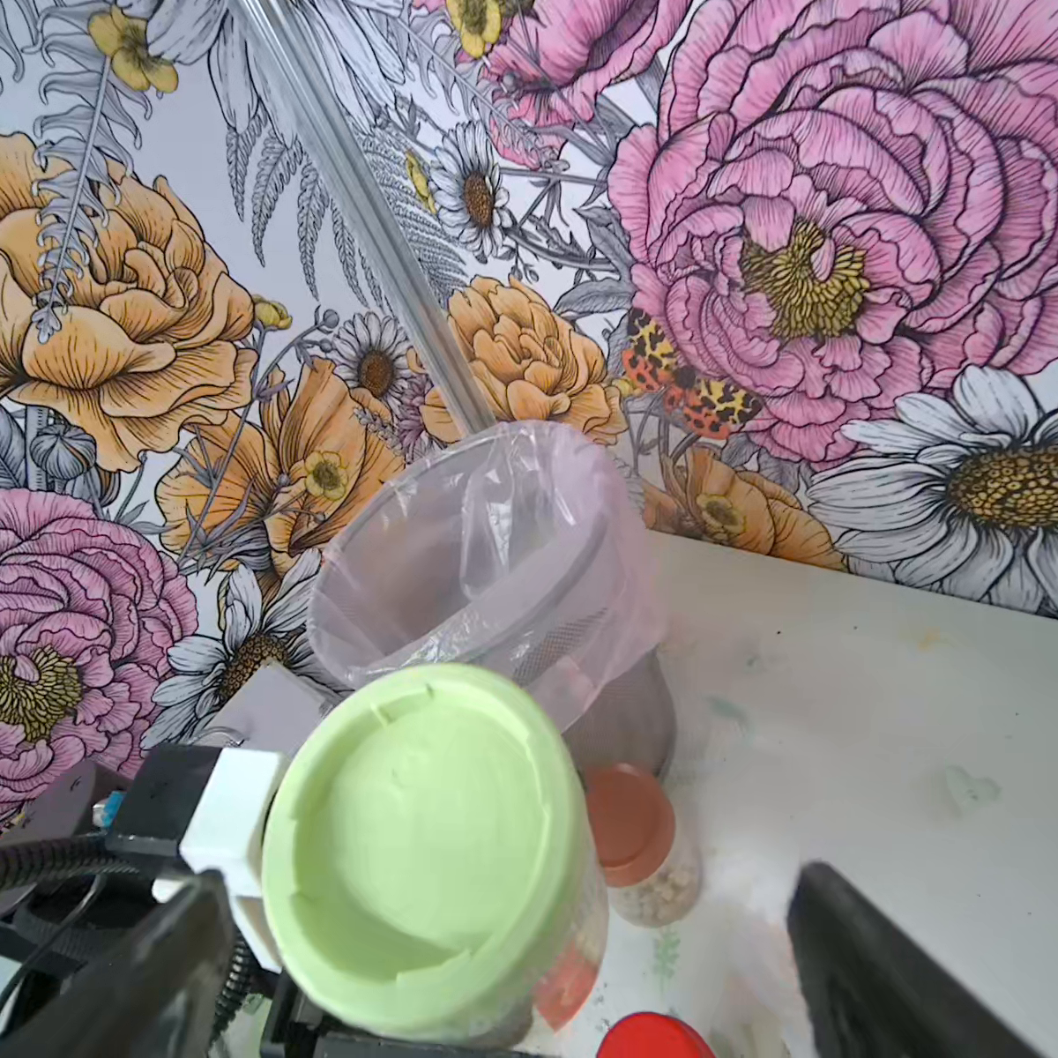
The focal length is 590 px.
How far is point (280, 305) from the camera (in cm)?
67.8
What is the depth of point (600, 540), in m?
0.39
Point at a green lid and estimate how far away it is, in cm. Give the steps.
Pixel: (428, 831)
Opposite edges: (273, 807), (578, 892)
Size in pixels = sqrt((578 - 273)^2 + (892 - 807)^2) = 317 px
Actual size: about 8.0 cm
Distance from the camera = focal length * actual size / size in pixels = 590 * 8.0 / 317 = 14.9 cm
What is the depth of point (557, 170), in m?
0.54
